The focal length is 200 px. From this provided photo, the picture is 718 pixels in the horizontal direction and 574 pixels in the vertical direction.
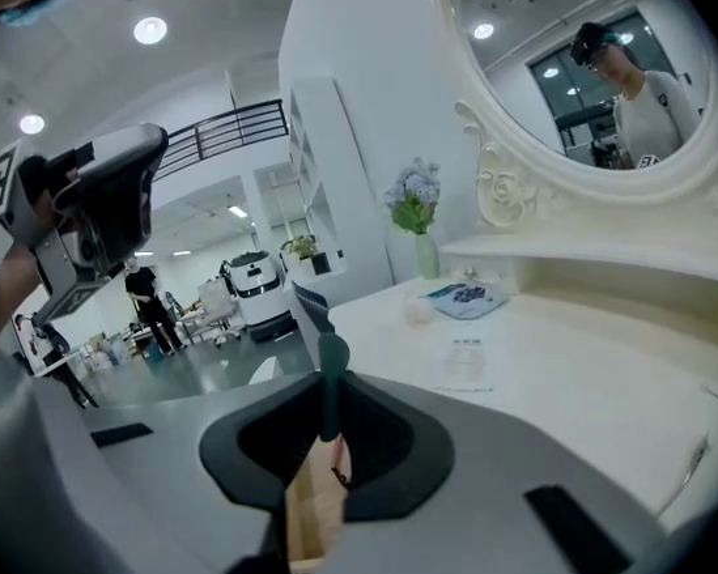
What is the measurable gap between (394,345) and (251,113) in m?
3.876

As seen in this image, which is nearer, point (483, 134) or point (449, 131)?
point (483, 134)

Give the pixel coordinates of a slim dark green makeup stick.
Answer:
(330,369)

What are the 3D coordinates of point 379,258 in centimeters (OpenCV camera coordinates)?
(11.5, -15.6, 106.8)

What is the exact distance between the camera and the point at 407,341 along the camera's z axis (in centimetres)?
29.8

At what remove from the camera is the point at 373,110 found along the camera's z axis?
2.155 ft

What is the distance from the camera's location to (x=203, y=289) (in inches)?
92.10

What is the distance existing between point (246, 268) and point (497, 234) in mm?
2187

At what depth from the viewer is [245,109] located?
215.1 cm

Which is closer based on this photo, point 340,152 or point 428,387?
point 428,387

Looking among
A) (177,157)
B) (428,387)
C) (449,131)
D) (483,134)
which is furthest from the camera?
(177,157)

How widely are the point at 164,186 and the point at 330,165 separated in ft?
10.378

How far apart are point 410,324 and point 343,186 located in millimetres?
847

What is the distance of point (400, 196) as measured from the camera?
446 millimetres

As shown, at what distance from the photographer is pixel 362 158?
3.040ft

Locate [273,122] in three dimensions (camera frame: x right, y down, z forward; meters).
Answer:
(-1.299, -2.623, 2.365)

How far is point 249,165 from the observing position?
2.318 meters

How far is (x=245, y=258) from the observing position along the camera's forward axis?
1970 millimetres
